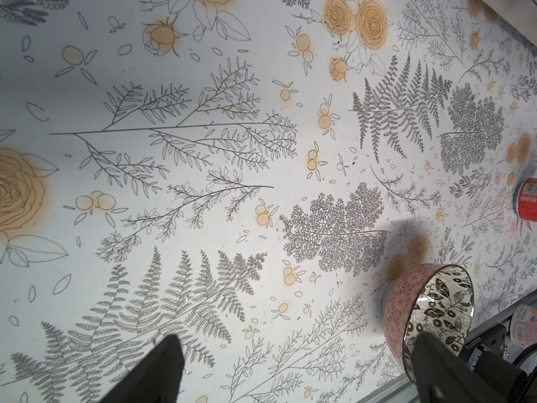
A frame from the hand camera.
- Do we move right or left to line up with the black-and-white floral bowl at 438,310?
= right
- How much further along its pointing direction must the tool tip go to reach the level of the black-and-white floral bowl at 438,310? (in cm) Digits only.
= 16.8
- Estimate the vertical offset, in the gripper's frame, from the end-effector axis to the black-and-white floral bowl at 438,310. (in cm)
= 17.9 down
